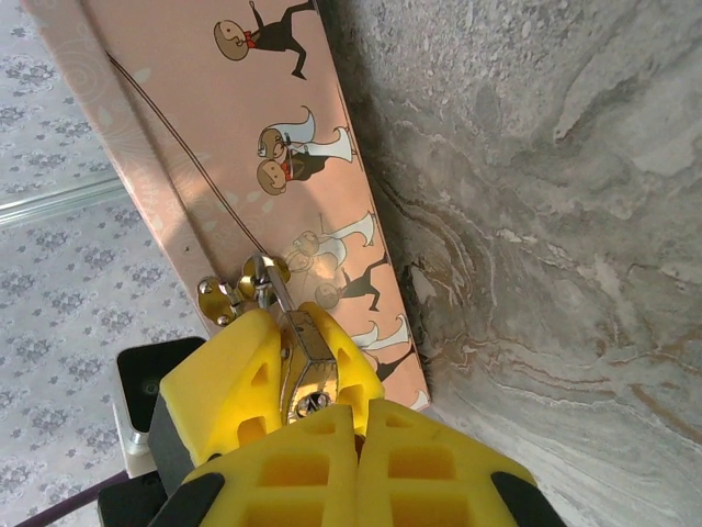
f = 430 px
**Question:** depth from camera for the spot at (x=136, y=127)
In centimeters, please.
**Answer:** 14 centimeters

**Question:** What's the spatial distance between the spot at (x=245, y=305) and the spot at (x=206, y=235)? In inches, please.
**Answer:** 1 inch

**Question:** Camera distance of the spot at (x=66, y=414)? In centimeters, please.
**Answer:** 66 centimeters

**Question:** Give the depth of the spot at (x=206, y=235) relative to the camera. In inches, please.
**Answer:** 6 inches

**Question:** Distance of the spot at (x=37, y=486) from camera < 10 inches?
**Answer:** No

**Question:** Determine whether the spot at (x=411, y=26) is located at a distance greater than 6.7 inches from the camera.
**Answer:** No

